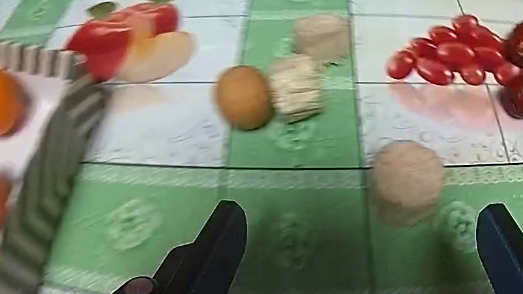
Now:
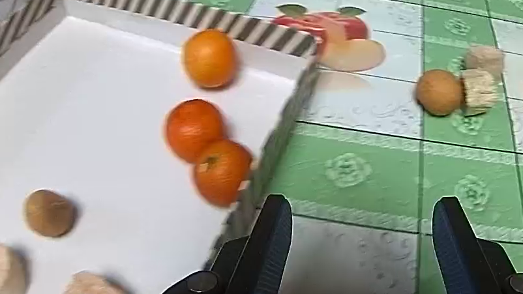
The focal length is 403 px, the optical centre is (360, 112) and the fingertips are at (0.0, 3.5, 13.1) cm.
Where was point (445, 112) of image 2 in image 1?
[255, 123]
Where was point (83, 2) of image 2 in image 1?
out of view
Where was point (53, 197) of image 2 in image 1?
out of view
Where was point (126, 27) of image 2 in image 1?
out of view
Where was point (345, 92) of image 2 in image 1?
[138, 112]
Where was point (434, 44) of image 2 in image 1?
[263, 21]
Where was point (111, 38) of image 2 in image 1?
out of view
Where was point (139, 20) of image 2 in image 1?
out of view
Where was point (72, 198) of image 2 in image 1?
out of view
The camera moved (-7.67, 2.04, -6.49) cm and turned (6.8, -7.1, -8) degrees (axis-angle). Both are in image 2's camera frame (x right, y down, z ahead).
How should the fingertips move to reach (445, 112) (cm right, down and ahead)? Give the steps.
In image 1: (255, 123)
Lens distortion: small
Corrected for the turn = (255, 123) rotated by (-6.8, 7.1, 8) degrees = (302, 159)
Shift in x = 302 − 445 = -143 px
Pixels from centre = 302 − 360 = -58 px
Depth = (focal length × move right − pixels from centre × move ahead) / shift = (403 × (-7.67) − (-58) × (-6.49)) / (-143) = (-3091.01 − 376.42) / (-143) = -3467.43 / (-143) = 24.2 cm
Right of the camera = (x − centre x) × depth / focal length = (445 − 360) × 24.2 / 403 = 5.1 cm
Down from the camera = (y − centre y) × depth / focal length = (112 − 112) × 24.2 / 403 = 0.0 cm
From the fingertips = (right, down, depth) − fingertips = (5.1, 0.0, 24.2) − (0.0, 3.5, 13.1) = (5.1, -3.5, 11.1) cm
Is that point where the fingertips would close? no
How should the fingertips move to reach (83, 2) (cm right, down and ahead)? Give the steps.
In image 1: out of view, so can't triangulate
Depth by eye ≈ 24.7 cm
Right of the camera ≈ -21.2 cm
Down from the camera ≈ -8.5 cm
From the fingertips = (right, down, depth) − fingertips = (-21.2, -8.5, 24.7) − (0.0, 3.5, 13.1) = (-21.2, -12.0, 11.6) cm
Is that point where the fingertips would close? no
